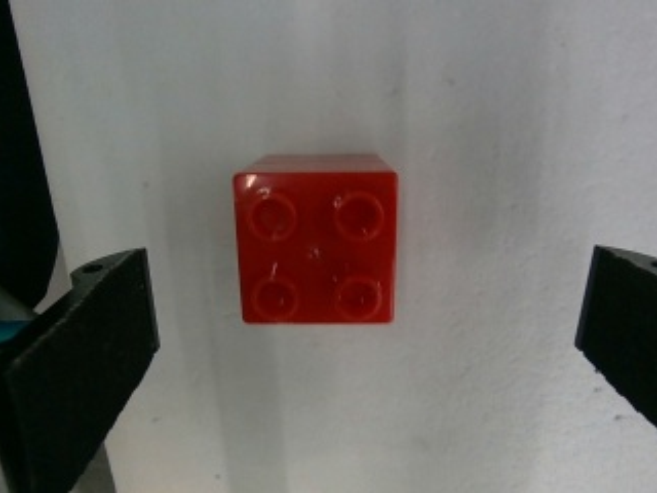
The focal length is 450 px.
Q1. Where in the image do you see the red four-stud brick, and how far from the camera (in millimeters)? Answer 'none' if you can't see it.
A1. (315, 241), 86 millimeters

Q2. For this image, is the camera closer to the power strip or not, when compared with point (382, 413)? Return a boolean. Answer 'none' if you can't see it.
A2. none

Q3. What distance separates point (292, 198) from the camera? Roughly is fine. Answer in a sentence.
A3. That's 84 millimeters.

